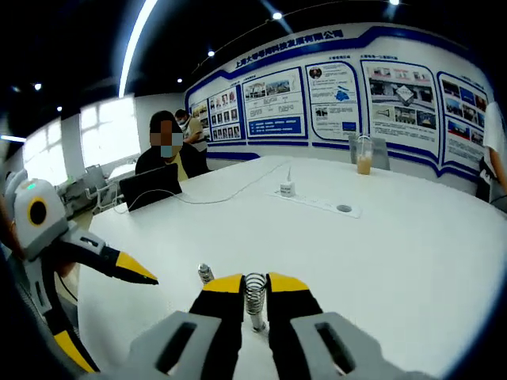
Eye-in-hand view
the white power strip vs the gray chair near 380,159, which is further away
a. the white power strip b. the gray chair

b

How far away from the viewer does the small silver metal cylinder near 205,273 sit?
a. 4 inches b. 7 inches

b

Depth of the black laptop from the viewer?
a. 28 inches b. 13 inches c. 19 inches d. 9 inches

c

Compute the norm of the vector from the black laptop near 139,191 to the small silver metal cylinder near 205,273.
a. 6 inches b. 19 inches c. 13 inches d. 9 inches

b

